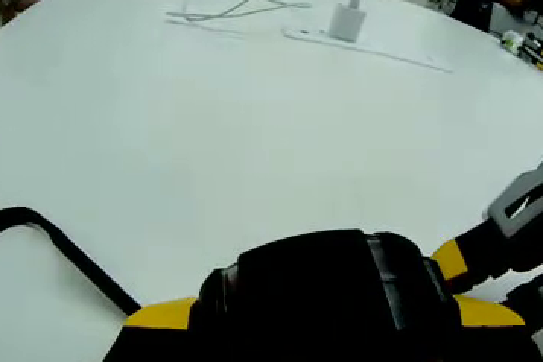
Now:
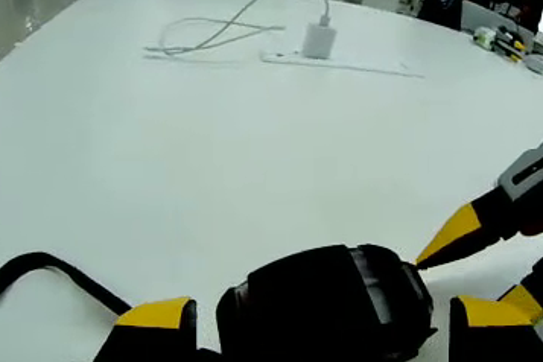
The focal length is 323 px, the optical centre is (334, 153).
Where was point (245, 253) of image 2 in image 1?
[245, 231]
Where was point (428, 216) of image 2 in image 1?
[446, 213]
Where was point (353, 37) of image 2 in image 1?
[381, 23]
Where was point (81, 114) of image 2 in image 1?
[90, 71]
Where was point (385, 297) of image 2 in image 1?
[400, 298]
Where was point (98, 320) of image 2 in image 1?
[74, 288]
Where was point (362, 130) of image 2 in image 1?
[384, 115]
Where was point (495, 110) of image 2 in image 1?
[519, 113]
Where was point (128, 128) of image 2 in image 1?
[137, 89]
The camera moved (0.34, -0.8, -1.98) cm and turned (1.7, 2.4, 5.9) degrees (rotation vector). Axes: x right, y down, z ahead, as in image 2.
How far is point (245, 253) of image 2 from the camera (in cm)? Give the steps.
Match in image 1: (245, 231)
Lens distortion: too large to triangulate
Estimated depth ~ 19.2 cm
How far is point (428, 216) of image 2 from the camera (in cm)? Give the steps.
Match in image 1: (446, 213)
Lens distortion: too large to triangulate
Estimated depth ~ 26.2 cm
